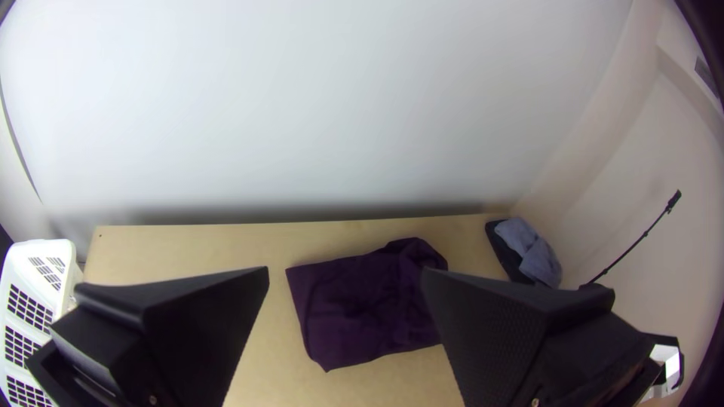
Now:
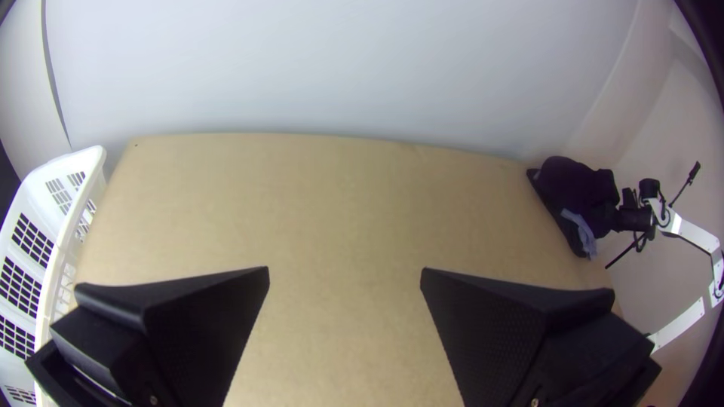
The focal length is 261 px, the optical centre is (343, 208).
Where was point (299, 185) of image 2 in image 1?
hidden
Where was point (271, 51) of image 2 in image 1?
[210, 137]
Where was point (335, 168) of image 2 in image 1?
[276, 263]
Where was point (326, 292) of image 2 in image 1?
[267, 387]
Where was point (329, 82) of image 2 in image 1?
[272, 161]
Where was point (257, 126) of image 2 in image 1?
[208, 202]
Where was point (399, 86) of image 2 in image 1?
[346, 157]
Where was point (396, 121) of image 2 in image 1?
[345, 188]
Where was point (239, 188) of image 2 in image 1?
hidden
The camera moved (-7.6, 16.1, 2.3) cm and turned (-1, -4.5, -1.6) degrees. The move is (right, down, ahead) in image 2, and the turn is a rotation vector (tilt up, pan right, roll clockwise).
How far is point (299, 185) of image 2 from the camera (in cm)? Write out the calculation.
Match in image 1: hidden, so can't triangulate
Depth ≈ 40.6 cm
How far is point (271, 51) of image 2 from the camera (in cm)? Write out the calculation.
Match in image 1: (210, 137)
Lens distortion: too large to triangulate
Depth ≈ 44.1 cm
